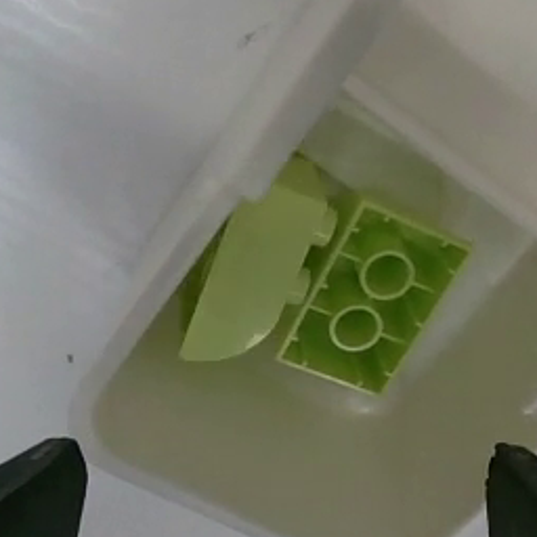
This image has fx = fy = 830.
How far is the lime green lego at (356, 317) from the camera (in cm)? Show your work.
True size: about 4.4 cm
Edge pixels: (327, 376), (406, 218)
Size in pixels = sqrt((406 - 327)^2 + (376 - 218)^2) = 177 px
Distance = focal length * true size / size in pixels = 830 * 4.4 / 177 = 20.6 cm
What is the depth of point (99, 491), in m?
0.255
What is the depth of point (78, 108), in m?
0.194
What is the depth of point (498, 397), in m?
0.206
